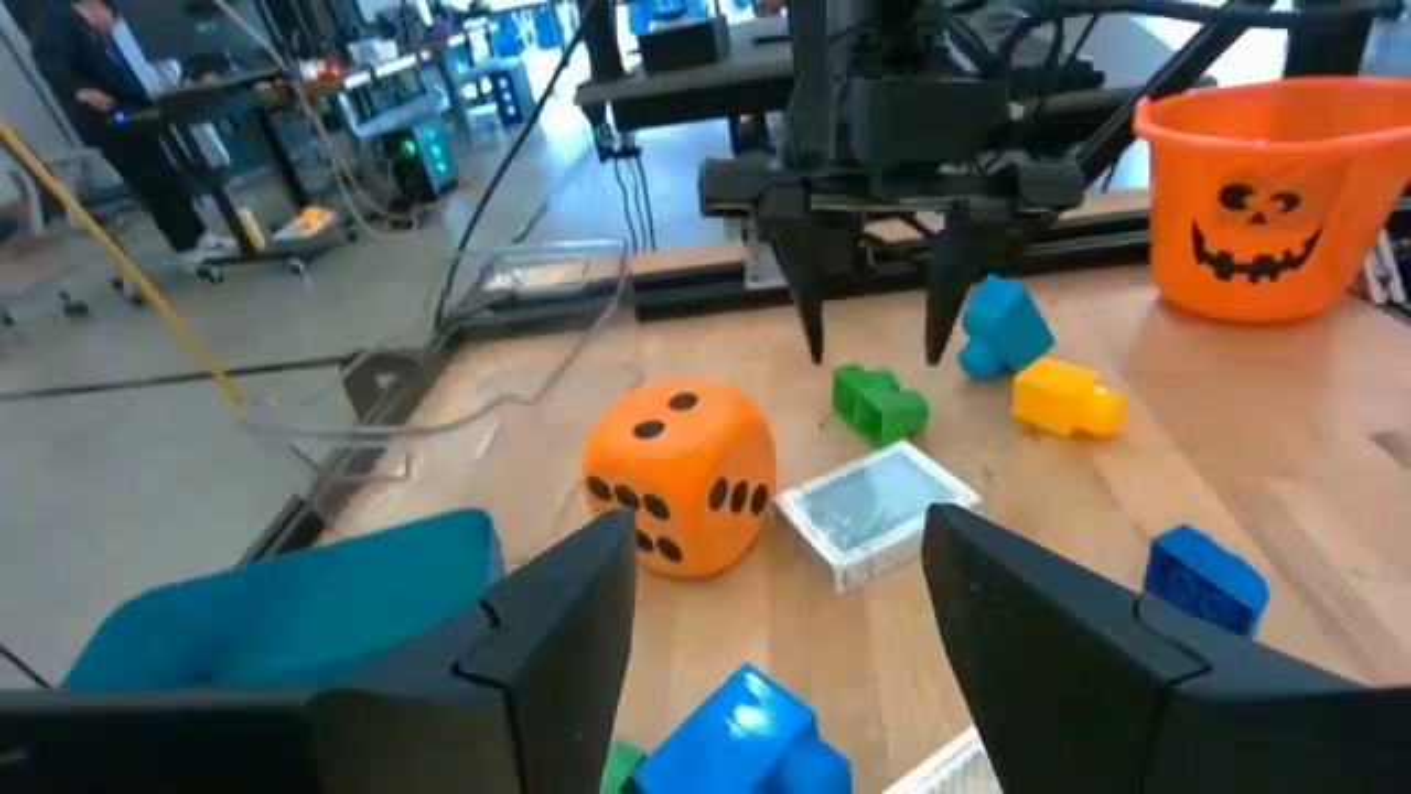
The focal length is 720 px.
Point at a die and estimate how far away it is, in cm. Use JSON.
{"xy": [677, 459], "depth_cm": 34.5}
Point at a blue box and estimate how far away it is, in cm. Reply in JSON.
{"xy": [1202, 581], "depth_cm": 29.5}
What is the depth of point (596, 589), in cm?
8.2
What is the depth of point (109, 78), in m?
3.37
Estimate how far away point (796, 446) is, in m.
0.47
